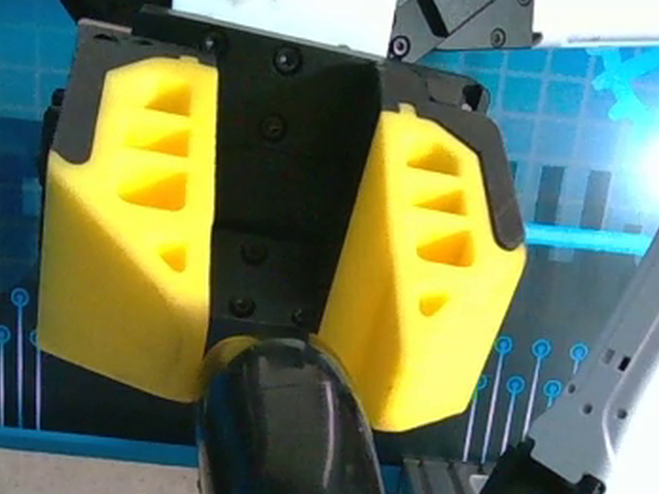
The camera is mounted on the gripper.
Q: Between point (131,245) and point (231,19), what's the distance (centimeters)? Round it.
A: 8
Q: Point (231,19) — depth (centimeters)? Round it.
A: 17
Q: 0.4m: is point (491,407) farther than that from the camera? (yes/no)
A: Yes
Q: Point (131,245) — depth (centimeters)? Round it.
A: 10
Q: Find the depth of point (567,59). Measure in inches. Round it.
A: 26
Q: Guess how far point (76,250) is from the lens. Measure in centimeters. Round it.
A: 11
